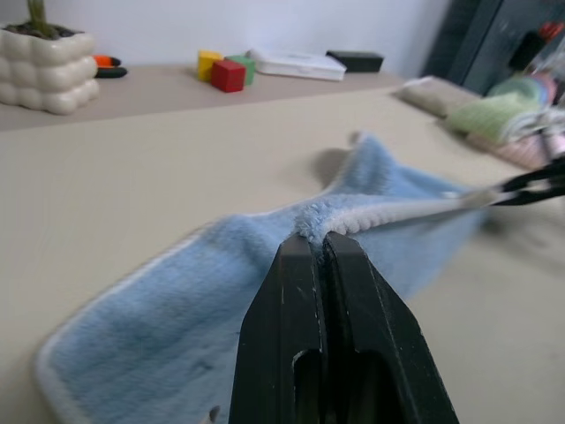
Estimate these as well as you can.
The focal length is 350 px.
- Range to the spot at x=298, y=51 (centimetres)? Just the number.
= 79.4
- Which object has the greater depth, the spot at x=13, y=73 or the towel near x=203, y=300?
= spot at x=13, y=73
- is the spot at x=272, y=271 more distant from the lens than the spot at x=484, y=133
Write 1 for yes and 0 for no.
= 0
- In terms of distance from the camera, does the spot at x=354, y=244 exceed the spot at x=166, y=398? Write 1 for yes and 0 for no.
= 0
- how far away is the spot at x=6, y=350 from the camera in this shot
(Unit: centimetres) Just the number.
= 17.6
- In three-dimensional space, how far apart are the towel near x=203, y=300 and the spot at x=166, y=398 (centimetres)? Just the number.
= 5.9
